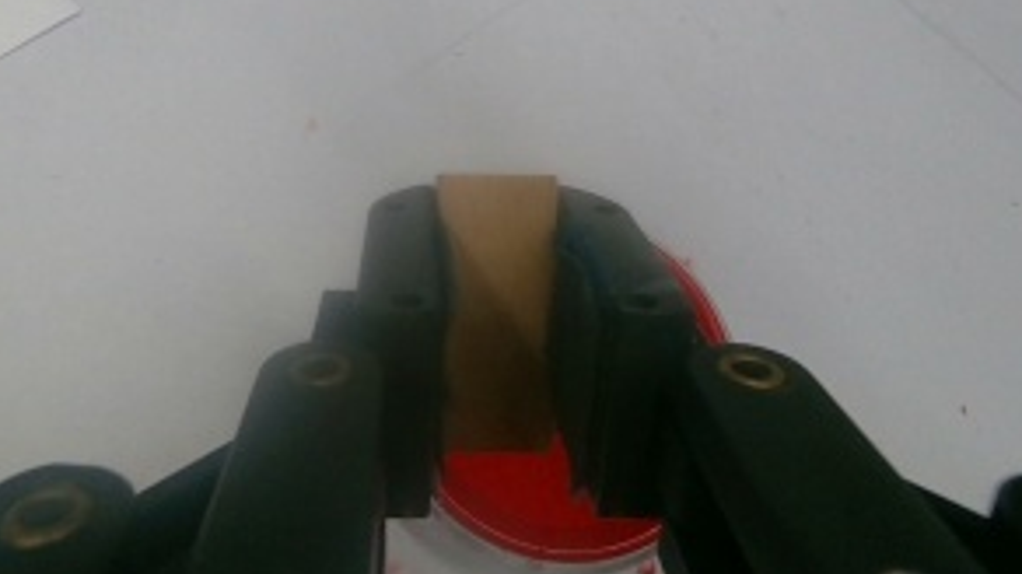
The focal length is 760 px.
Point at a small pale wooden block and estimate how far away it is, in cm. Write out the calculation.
Location: (498, 208)
Opposite edges: (497, 176), (497, 449)
Size in the image = 449 − 176 = 273 px
Actual size ≈ 3.5 cm
Distance = focal length × actual size / size in the image = 760 × 3.5 / 273 = 9.7 cm
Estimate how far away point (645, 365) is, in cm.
7.6
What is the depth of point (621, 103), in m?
0.206
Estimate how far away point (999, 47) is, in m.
0.221
